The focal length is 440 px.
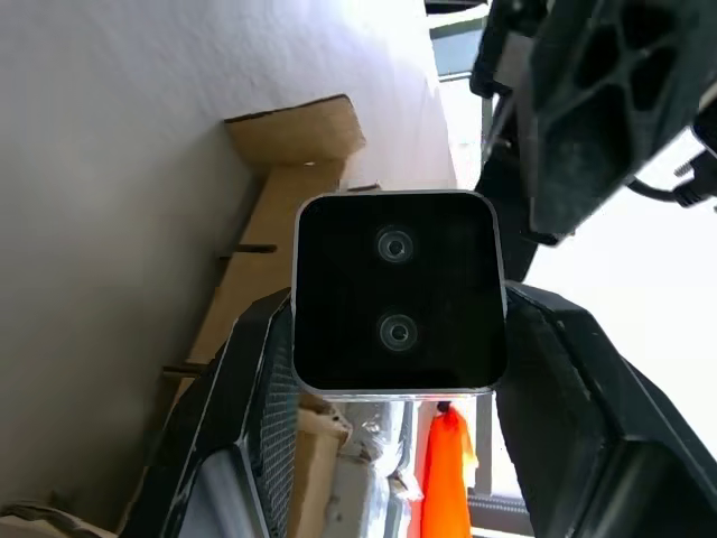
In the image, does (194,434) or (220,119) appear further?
(220,119)

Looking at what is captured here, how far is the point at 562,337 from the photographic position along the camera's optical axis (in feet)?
0.227

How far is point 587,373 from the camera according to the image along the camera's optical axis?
6.2 cm

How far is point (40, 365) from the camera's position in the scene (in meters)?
0.104

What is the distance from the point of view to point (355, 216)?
0.311 feet

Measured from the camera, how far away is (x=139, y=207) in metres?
0.134

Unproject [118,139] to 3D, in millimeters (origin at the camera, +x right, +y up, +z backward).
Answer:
(-68, 38, -128)

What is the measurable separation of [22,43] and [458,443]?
48.7 centimetres

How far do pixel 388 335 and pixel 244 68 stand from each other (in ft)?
0.499

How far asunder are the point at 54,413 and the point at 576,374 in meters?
0.114

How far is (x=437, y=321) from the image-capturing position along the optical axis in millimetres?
88

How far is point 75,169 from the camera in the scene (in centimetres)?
11.5

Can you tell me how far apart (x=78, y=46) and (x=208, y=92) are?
5.5 centimetres

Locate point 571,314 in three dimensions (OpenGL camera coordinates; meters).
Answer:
(0.037, -0.008, -0.074)

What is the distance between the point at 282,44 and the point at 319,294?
6.93 inches

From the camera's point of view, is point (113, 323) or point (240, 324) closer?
point (240, 324)

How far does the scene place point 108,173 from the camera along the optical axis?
0.124 m

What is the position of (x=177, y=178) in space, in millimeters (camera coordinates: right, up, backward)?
(-60, 31, -150)

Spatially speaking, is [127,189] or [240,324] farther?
[127,189]

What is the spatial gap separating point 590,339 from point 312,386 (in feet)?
0.164

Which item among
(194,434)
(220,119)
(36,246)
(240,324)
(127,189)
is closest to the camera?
(194,434)

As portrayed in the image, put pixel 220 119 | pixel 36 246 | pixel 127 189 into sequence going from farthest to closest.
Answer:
pixel 220 119 > pixel 127 189 > pixel 36 246

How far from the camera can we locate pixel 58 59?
0.112 meters
